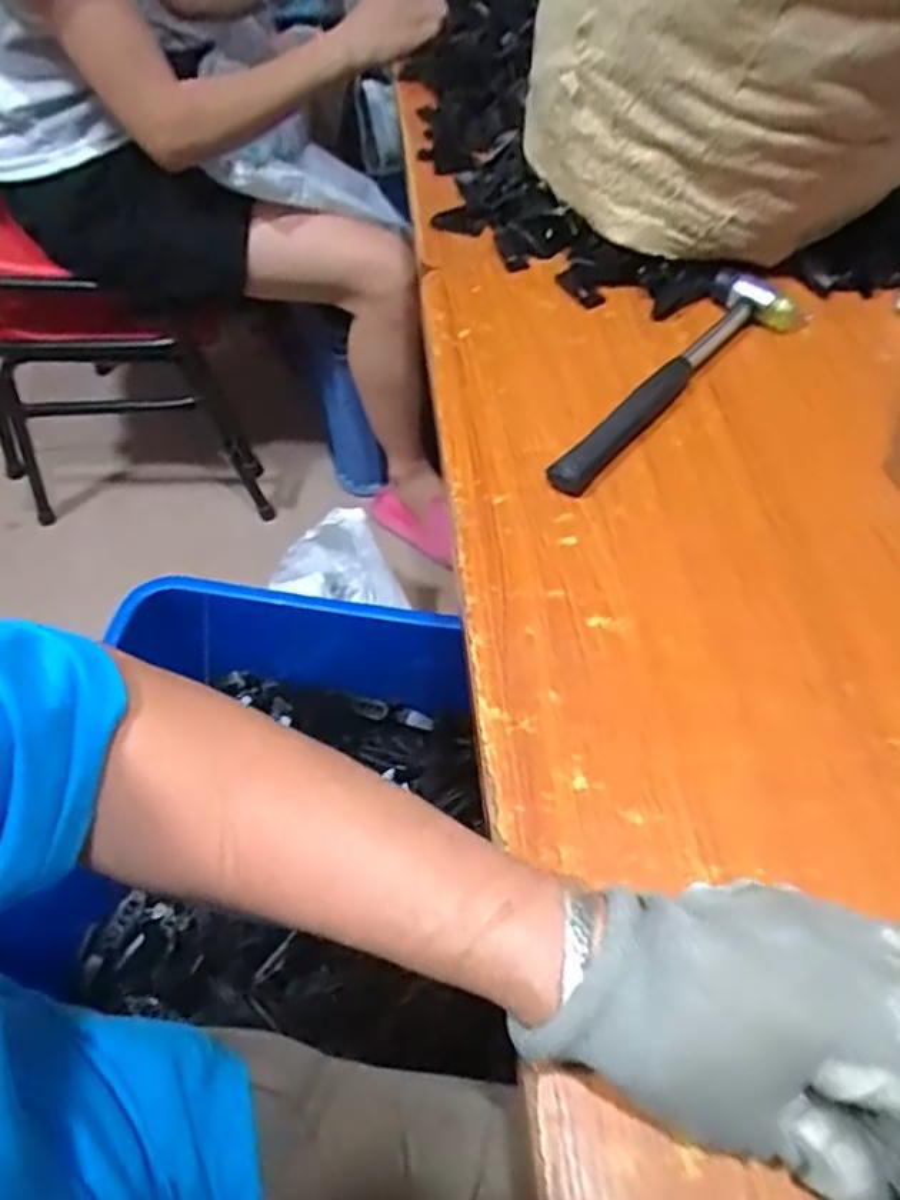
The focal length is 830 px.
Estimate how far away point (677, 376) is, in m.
0.524
